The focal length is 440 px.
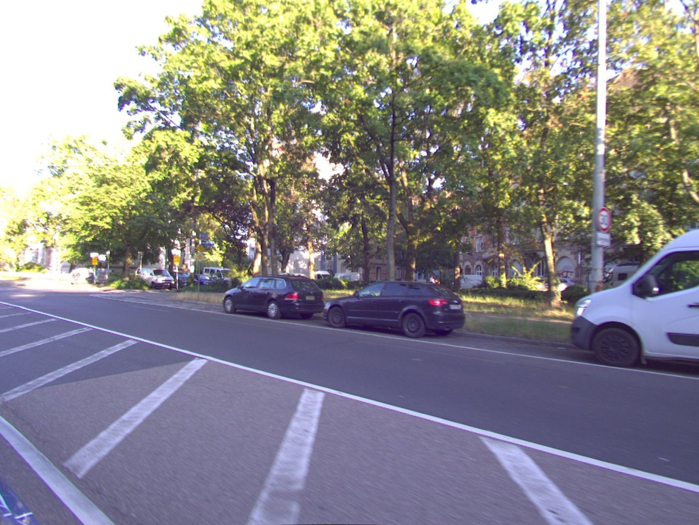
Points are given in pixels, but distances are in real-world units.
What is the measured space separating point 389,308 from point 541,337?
3763mm

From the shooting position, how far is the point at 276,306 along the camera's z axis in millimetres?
14482

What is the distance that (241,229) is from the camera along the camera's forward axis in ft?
121

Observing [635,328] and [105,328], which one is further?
[105,328]

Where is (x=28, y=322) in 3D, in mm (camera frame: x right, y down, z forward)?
(-8098, 1463, 10696)

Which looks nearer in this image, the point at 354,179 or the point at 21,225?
the point at 354,179

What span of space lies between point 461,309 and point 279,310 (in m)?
6.06

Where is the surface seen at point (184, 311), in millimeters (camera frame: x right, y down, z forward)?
(-5912, 1705, 15419)

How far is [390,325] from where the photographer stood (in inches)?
455

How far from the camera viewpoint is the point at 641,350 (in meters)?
7.67

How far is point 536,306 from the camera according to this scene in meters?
17.5

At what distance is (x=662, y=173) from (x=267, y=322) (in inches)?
528

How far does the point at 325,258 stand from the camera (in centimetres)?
6520

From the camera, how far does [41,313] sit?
12769 mm

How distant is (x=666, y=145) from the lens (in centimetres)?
1242

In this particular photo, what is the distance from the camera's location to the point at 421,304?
35.5ft

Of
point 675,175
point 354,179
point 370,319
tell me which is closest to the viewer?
point 370,319

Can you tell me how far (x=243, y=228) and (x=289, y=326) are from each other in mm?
23112

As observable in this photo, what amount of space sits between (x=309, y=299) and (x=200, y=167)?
9320mm

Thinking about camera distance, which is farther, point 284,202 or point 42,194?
point 42,194

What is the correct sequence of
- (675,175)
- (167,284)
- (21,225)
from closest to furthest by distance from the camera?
(675,175) → (167,284) → (21,225)

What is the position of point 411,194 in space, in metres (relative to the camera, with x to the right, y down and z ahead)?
(2.80, -3.02, 19.92)

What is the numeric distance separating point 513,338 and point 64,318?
11.9 m
